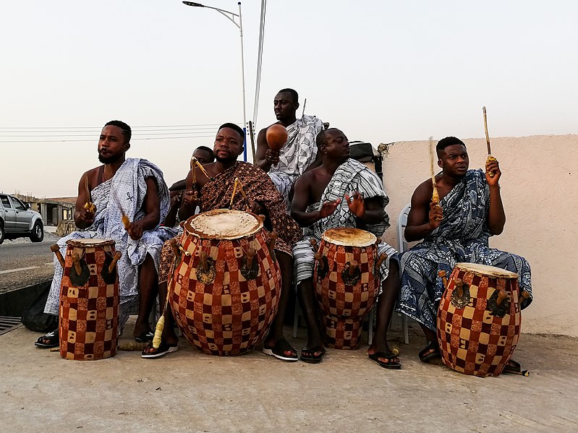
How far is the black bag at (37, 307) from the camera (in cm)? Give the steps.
Endpoints: (48, 284), (48, 332)
Physical span ≈ 34.4 cm
Span in the image = 332 - 284 = 48 px
Focal length ≈ 500 px
Depth = focal length * physical span / span in the image = 500 * 34.4 / 48 = 358.3 cm
